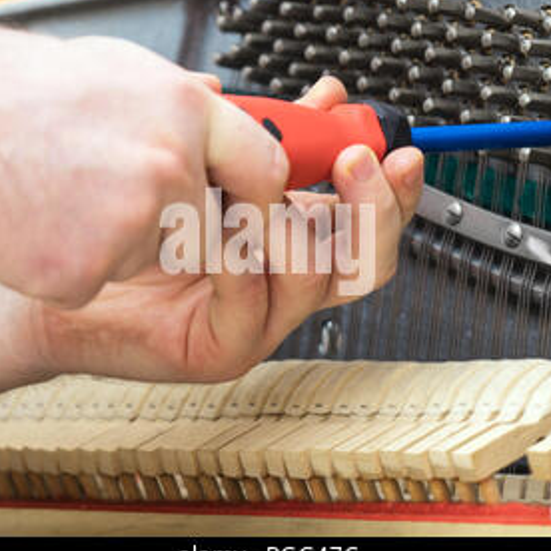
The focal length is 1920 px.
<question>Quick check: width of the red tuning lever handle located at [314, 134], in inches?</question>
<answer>1.1 in or so.</answer>
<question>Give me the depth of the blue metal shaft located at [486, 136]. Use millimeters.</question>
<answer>Around 723 mm.</answer>
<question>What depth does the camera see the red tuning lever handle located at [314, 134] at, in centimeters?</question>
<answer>I'd say 66.7 cm.</answer>
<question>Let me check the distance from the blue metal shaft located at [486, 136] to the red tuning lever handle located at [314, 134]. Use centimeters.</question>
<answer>~8.7 cm</answer>
